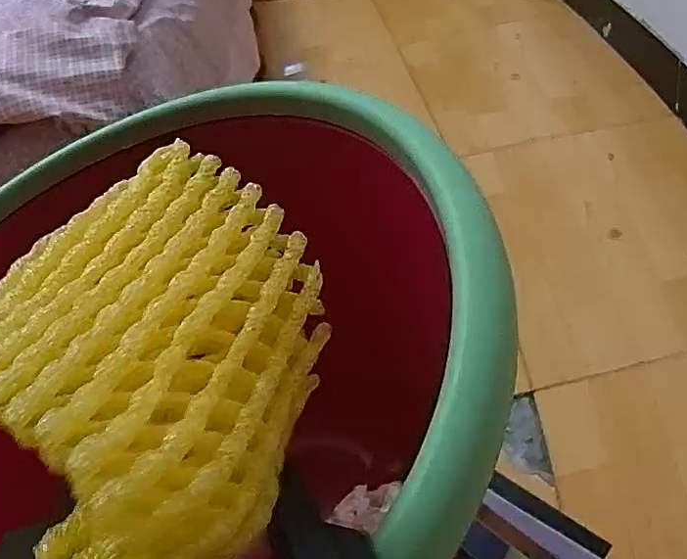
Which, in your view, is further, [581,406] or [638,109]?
[638,109]

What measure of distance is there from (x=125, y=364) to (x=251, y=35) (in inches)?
55.69

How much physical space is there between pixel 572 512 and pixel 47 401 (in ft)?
2.28

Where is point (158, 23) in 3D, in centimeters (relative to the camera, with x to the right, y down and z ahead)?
(-23.0, -34.6, 73.2)

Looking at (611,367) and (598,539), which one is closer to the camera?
(598,539)

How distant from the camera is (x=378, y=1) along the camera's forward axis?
1.67 meters

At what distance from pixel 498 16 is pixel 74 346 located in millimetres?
1605

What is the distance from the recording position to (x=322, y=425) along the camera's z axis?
37.0cm

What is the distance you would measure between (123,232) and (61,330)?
0.03 m

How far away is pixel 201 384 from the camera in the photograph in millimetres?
97

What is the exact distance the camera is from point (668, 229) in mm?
889

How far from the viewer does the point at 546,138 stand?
1.10 metres

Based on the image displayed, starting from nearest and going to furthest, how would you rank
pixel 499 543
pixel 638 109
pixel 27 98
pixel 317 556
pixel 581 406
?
pixel 317 556 < pixel 499 543 < pixel 27 98 < pixel 581 406 < pixel 638 109

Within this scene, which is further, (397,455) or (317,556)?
(397,455)

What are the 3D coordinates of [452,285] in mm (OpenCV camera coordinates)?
(27, 1, 147)

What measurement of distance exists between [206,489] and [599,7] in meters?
1.49

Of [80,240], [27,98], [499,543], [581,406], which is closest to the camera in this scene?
[80,240]

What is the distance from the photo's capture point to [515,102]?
1.20 metres

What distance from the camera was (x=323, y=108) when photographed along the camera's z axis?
0.698ft

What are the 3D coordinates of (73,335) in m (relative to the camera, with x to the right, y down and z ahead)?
(-0.047, 0.010, 0.099)

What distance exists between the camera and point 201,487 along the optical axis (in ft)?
0.27

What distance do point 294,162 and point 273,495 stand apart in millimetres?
168

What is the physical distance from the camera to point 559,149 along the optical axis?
1.07 m
